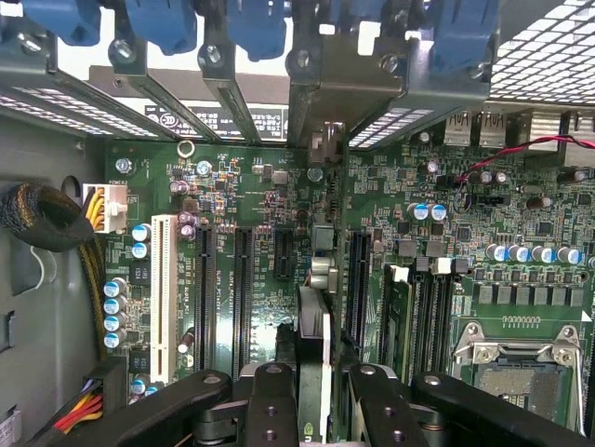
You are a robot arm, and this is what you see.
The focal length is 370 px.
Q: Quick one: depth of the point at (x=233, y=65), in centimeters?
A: 8.5 cm.
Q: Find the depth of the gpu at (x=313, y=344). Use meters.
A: 0.126 m.
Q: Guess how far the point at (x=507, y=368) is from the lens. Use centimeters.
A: 20.5 cm.
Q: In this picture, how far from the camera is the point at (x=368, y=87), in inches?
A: 3.4 in.
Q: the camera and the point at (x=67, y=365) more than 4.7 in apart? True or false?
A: True.
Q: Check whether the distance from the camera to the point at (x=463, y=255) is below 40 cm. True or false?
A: True.
